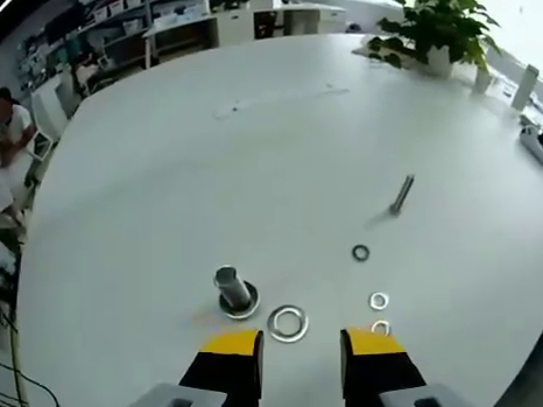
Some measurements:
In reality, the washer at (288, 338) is 37 mm wide.
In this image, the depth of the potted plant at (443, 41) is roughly 483 mm.
